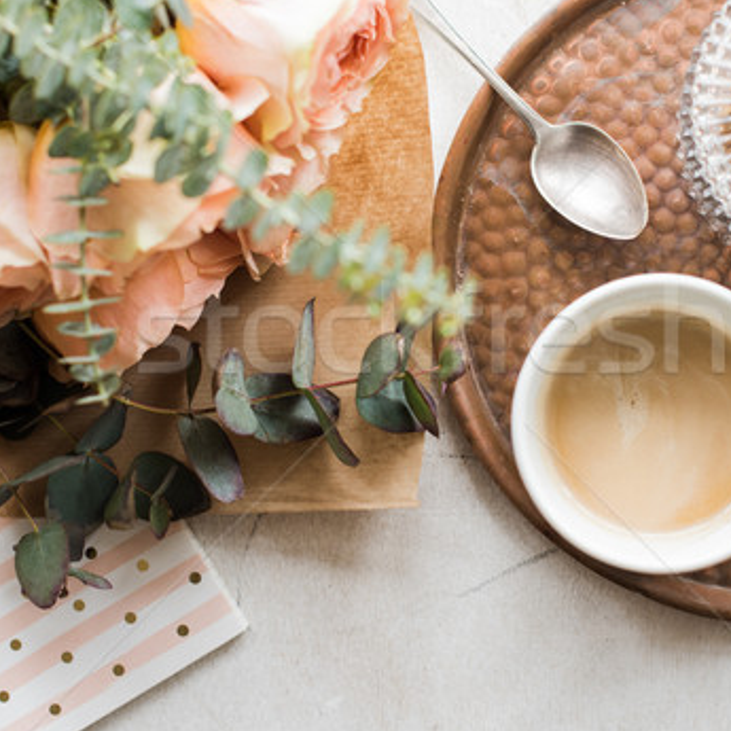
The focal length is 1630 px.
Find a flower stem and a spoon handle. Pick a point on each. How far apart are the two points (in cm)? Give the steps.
Flower stem: pixel (251, 399), depth ~ 50.5 cm
Spoon handle: pixel (475, 60), depth ~ 51.3 cm
Gap in the image plane ~ 12.7 cm
Depth gap = 51.3 - 50.5 = 0.8 cm
Distance = sqrt(gap in the image plane**2 + depth gap**2) = sqrt(12.7**2 + 0.8**2) = 12.7 cm
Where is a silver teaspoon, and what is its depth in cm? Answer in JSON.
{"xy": [564, 153], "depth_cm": 51.4}
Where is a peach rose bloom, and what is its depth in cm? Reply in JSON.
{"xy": [145, 246], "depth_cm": 40.4}
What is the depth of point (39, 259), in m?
0.405
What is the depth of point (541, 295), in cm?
52.0
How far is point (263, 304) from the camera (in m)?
0.517
